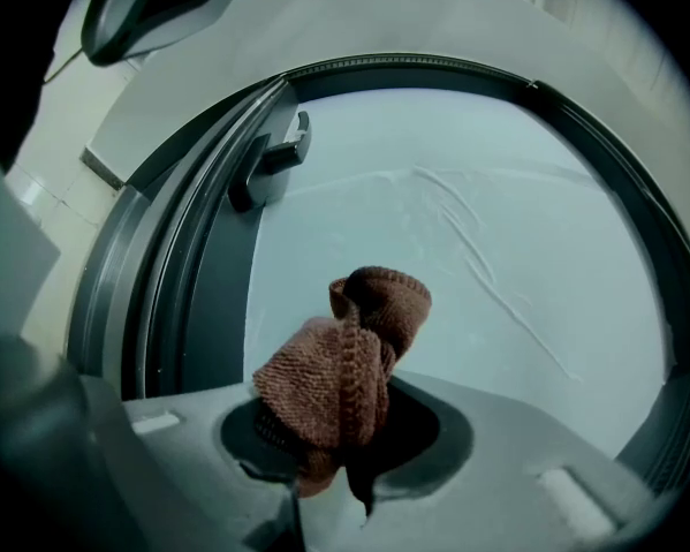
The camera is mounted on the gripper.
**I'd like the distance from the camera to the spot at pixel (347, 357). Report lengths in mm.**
Estimated at 60 mm.

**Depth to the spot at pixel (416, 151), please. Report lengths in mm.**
I'd estimate 188 mm.

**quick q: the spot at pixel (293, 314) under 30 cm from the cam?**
Yes.

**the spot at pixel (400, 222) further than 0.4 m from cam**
No.

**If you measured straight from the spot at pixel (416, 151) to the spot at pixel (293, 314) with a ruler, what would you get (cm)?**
I get 23.9 cm.

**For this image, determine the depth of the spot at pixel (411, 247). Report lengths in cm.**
Looks like 13.8 cm.

